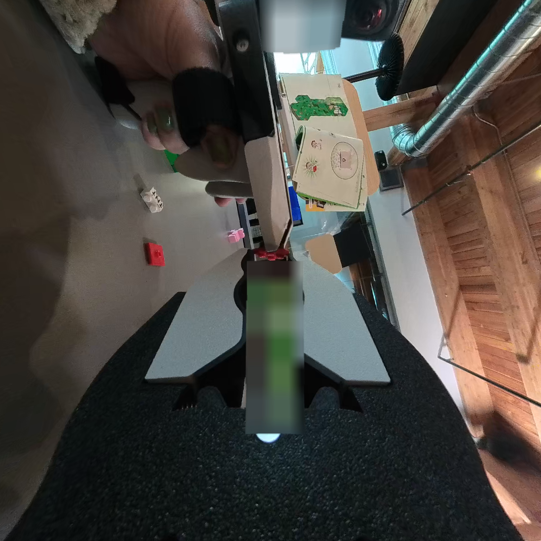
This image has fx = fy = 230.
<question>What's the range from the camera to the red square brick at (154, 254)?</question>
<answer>164 millimeters</answer>
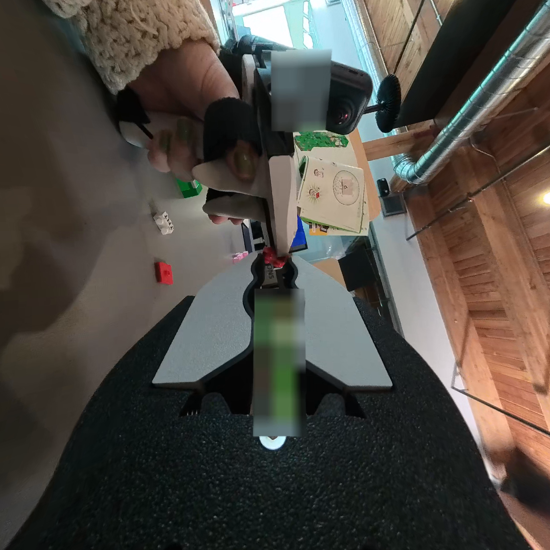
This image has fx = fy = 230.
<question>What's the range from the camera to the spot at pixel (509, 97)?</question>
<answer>2376 millimeters</answer>
